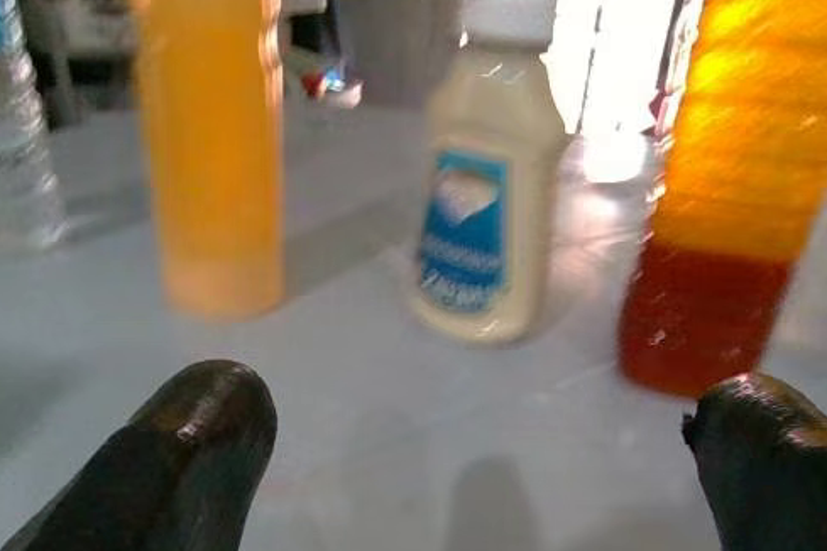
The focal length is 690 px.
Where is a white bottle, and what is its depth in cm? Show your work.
Pixel: (494, 119)
Opposite edges: (435, 158), (556, 170)
Size in pixels = sqrt((556 - 435)^2 + (170 - 158)^2) = 122 px
Actual size: about 4.6 cm
Distance = focal length * actual size / size in pixels = 690 * 4.6 / 122 = 26.0 cm
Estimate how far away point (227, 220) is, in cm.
27.1
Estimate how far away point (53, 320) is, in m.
0.280
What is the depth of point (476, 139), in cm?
25.1
